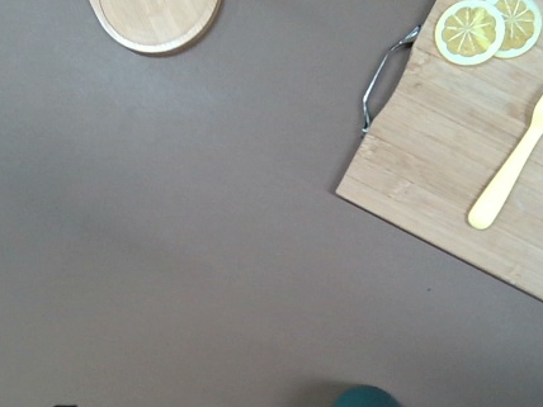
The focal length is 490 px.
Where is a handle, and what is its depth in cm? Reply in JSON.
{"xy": [494, 197], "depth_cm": 45.3}
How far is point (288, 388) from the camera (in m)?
0.518
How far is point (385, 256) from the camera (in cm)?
49.4
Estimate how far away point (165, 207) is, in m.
0.521
